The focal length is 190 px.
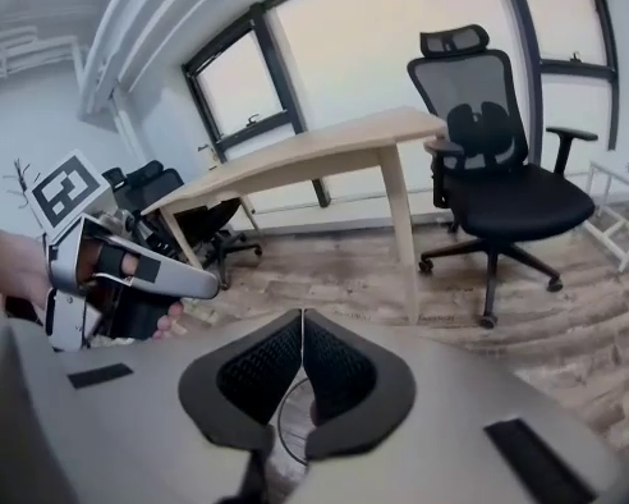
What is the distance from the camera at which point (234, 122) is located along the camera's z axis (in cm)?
137.6

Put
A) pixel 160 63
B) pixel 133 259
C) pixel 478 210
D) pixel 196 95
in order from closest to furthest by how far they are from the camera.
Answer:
1. pixel 133 259
2. pixel 478 210
3. pixel 160 63
4. pixel 196 95

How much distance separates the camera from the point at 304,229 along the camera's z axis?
1532 mm

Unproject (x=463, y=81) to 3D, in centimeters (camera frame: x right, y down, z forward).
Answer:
(66.9, -70.2, 52.0)

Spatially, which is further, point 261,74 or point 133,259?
point 261,74

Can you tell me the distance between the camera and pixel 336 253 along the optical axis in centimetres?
123.4

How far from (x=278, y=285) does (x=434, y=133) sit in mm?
1089

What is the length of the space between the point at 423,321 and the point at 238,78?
1987 mm

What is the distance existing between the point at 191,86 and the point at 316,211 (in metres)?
1.66

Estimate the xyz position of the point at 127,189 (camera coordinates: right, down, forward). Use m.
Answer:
(-1.524, -0.443, 1.124)

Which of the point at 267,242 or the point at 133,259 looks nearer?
the point at 133,259

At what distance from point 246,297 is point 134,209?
1201 mm

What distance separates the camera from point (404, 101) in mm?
900

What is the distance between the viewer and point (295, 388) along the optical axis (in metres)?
0.69

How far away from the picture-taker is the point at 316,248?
4.386 ft

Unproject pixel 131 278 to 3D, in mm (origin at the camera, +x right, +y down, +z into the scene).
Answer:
(-137, 25, 113)

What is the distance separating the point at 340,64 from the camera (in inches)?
33.76

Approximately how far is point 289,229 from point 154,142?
1.71 m

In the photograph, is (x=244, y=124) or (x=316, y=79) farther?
(x=244, y=124)

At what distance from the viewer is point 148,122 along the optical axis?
1.27 metres

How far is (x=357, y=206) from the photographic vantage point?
56.73 inches

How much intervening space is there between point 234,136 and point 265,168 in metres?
1.38

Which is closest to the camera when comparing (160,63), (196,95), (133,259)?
(133,259)
